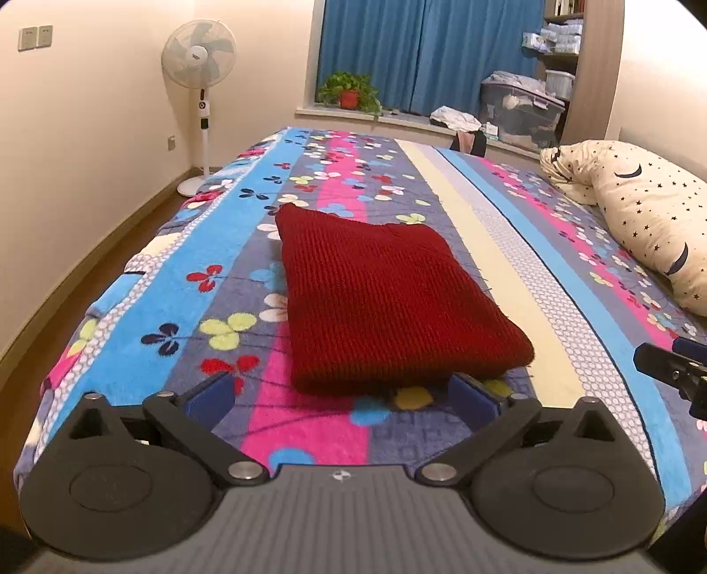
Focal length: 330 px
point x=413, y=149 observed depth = 135.3 centimeters.
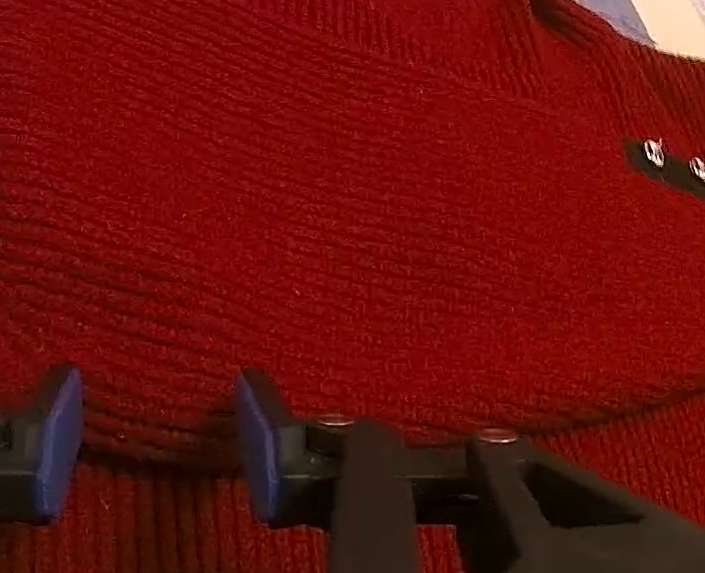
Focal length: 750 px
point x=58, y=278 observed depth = 16.1 centimeters.
